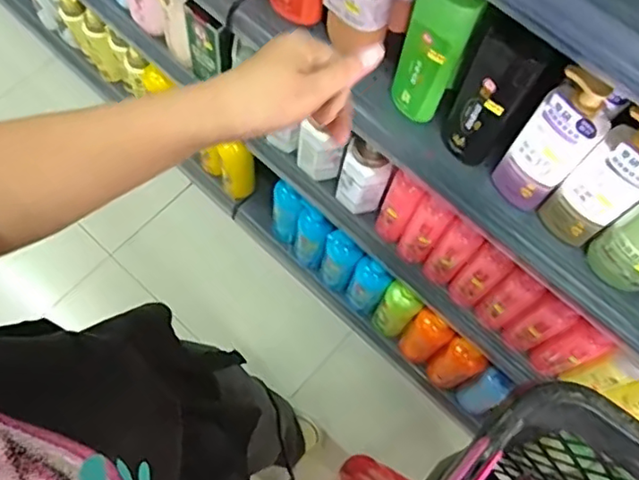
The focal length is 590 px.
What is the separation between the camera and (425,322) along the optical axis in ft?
3.934

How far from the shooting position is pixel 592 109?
2.011 feet

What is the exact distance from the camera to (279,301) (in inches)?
61.39

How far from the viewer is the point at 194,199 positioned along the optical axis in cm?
159.3

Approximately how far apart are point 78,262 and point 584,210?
1.247m

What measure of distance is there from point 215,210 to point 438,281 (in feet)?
2.386

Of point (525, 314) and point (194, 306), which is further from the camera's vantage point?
point (194, 306)

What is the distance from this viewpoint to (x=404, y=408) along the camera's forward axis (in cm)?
138.6

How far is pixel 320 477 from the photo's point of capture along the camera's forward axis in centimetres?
139.0

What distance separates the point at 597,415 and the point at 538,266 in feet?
1.007

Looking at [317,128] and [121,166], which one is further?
[317,128]

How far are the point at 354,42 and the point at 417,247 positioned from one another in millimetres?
389

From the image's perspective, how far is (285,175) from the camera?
120.6cm

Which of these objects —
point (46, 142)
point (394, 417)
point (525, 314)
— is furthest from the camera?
point (394, 417)

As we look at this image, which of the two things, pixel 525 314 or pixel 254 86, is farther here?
pixel 525 314

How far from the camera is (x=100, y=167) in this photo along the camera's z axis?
1.336ft

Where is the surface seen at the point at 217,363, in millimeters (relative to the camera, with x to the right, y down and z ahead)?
(-118, 142, 681)

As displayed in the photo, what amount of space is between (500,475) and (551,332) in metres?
0.234

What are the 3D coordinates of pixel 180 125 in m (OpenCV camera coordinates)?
(-0.098, -0.080, 0.417)

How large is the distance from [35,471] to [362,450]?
4.021 ft

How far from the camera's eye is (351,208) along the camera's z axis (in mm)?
1094

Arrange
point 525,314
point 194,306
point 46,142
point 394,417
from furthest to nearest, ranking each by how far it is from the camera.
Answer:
point 194,306 > point 394,417 > point 525,314 > point 46,142

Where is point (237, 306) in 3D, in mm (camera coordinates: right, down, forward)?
(-219, 178, 1579)
